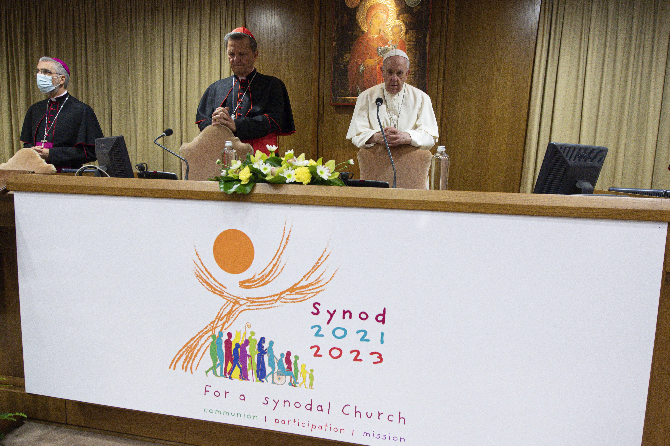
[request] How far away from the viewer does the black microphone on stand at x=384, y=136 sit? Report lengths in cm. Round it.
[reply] About 223 centimetres.
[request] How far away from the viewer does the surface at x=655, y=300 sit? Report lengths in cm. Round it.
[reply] About 142 centimetres.
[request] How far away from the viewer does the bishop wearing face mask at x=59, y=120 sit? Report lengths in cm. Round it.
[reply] About 348 centimetres.
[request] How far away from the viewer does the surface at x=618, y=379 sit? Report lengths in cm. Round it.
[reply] About 146 centimetres.
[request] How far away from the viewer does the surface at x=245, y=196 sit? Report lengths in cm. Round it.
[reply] About 158 centimetres.
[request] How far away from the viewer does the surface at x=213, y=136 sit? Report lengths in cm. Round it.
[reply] About 277 centimetres.
